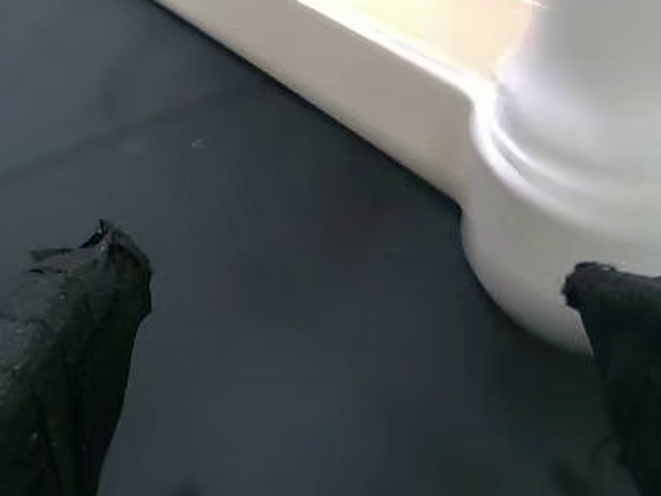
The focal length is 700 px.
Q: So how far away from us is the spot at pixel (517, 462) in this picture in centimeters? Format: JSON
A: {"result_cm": 12.1}
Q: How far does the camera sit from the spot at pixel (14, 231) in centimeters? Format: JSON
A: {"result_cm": 17.7}
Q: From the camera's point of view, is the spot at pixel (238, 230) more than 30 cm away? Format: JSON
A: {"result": false}
